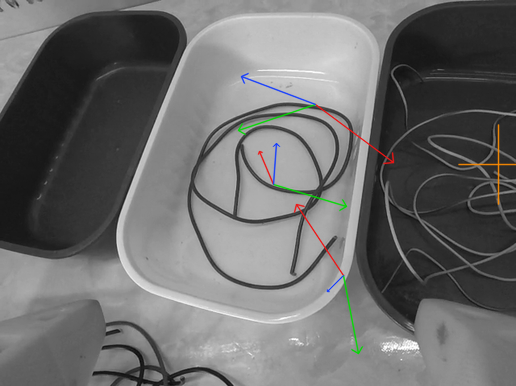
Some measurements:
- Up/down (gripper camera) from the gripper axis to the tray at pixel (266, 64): up
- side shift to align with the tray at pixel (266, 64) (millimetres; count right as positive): 9
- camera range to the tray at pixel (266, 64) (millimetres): 316
